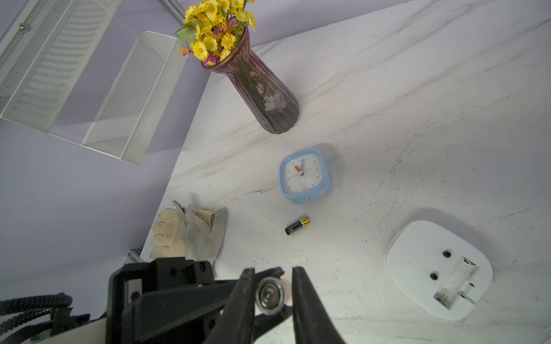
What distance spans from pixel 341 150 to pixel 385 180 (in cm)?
9.2

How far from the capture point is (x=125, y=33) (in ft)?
1.767

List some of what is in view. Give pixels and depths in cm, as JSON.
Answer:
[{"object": "glove", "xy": [190, 232], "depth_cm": 48.3}, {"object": "blue clock", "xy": [303, 175], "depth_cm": 36.5}, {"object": "white alarm", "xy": [438, 269], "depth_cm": 23.0}]

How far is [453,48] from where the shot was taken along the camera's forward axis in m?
0.337

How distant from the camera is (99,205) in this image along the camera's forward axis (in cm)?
53.8

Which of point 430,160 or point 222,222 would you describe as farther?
point 222,222

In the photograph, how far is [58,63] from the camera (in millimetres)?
371

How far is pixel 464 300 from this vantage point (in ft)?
0.695

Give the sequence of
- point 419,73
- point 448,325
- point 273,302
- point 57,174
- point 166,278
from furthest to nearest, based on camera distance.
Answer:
point 57,174, point 419,73, point 448,325, point 166,278, point 273,302

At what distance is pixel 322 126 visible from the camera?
16.46 inches

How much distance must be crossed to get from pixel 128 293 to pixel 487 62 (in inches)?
20.69

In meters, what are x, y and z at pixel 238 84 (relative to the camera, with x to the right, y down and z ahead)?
(-0.061, -0.143, 0.355)

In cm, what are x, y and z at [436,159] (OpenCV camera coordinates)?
(25.5, -1.3, 29.8)

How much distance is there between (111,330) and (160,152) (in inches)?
24.71

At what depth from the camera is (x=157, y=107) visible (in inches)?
19.62

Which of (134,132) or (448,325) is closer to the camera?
(448,325)

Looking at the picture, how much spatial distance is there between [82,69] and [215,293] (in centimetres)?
53.4

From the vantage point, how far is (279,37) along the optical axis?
60.0 cm
